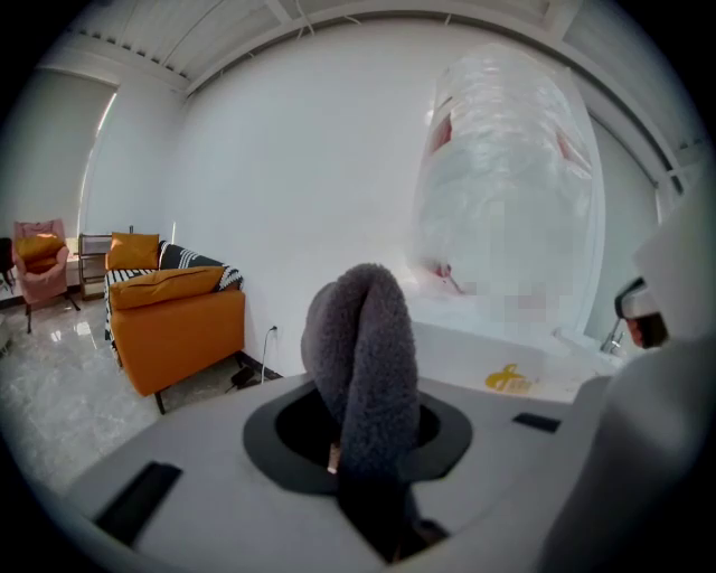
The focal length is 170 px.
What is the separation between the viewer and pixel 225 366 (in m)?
0.887

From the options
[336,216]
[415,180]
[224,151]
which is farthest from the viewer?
[224,151]

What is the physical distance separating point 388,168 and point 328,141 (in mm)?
336

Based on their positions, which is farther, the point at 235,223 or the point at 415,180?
the point at 235,223

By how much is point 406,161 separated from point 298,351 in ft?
3.293

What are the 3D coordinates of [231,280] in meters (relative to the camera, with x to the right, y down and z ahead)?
(-0.712, -0.034, 0.827)

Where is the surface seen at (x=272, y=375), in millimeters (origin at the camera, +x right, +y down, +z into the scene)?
(-524, 555, 913)

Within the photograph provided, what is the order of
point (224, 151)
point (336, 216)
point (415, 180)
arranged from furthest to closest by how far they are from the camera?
point (224, 151) → point (336, 216) → point (415, 180)

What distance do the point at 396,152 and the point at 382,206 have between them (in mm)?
246

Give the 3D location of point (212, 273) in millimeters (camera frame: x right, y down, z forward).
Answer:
(-704, -62, 672)

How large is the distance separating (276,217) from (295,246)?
0.642ft

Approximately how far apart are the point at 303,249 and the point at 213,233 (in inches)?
30.86

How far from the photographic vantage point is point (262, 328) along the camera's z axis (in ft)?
2.858

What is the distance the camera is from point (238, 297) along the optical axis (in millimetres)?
841

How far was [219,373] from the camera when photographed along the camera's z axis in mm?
816

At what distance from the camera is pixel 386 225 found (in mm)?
620

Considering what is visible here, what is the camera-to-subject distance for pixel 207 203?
2.994 ft

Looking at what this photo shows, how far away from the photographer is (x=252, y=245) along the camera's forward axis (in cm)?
81.8

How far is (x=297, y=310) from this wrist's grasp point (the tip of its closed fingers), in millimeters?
733

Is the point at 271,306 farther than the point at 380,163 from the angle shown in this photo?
Yes

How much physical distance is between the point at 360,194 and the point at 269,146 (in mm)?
666

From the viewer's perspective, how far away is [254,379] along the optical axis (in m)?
0.872

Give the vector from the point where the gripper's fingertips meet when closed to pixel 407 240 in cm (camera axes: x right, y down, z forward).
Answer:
(18.3, -22.8, 49.7)

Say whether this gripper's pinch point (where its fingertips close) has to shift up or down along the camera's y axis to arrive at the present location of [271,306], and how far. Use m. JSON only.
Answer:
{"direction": "down", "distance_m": 0.051}

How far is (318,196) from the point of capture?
26.92 inches

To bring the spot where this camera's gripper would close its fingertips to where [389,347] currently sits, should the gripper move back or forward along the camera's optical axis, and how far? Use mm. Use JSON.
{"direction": "back", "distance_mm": 60}

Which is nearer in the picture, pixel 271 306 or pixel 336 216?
pixel 336 216
